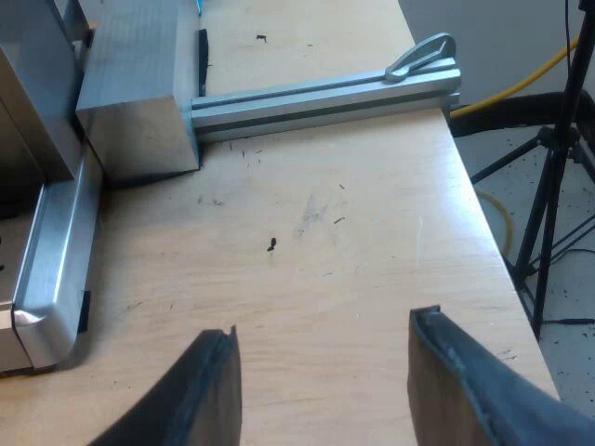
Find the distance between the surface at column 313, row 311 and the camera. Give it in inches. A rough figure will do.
15 in
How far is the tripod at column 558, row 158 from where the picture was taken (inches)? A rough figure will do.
38 in
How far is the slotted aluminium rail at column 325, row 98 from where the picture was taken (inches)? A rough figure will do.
20 in
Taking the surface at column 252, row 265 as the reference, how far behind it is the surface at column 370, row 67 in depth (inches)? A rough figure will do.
6 in
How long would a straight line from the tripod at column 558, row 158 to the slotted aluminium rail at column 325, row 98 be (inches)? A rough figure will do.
25 in
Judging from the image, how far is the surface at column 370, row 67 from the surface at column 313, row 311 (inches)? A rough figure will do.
12 in
